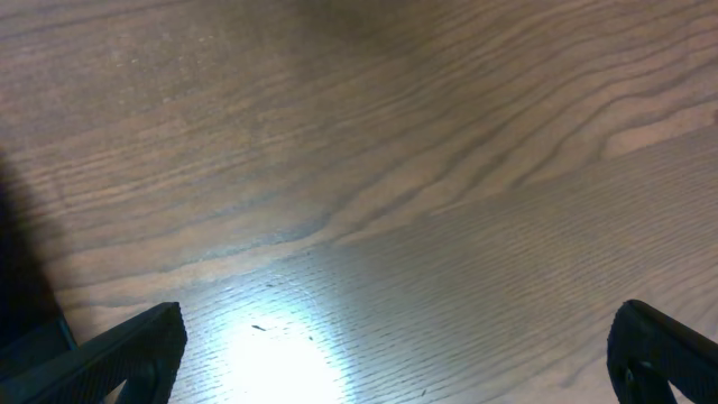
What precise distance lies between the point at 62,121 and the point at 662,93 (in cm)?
44.4

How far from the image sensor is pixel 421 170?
0.272 meters

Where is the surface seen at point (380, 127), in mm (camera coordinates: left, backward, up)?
(-18, -265, 53)

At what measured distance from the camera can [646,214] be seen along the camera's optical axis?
29.7 centimetres

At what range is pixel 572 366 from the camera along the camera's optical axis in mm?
305

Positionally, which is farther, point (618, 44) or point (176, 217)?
point (618, 44)

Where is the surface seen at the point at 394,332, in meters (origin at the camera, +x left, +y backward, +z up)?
(-0.030, -0.284, -0.103)

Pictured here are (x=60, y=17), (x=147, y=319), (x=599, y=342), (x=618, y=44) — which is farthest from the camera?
(x=599, y=342)

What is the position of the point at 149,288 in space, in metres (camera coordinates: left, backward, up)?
(0.148, -0.260, -0.064)

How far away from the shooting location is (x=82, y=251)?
252 mm

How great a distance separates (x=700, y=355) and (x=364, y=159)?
0.719ft

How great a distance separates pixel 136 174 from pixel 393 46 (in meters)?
0.201

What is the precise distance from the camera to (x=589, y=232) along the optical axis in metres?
0.293

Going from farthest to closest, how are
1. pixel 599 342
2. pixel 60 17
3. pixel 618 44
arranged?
1. pixel 599 342
2. pixel 618 44
3. pixel 60 17

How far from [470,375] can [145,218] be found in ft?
0.912

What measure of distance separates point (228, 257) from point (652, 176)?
1.120 ft

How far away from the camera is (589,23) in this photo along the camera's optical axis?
0.273m

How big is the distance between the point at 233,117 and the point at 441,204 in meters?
0.164

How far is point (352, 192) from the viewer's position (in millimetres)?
268

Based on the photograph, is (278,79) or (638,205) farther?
(638,205)

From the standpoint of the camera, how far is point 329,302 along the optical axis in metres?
0.276

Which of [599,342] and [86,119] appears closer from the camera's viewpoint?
[86,119]

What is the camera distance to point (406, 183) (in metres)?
0.272
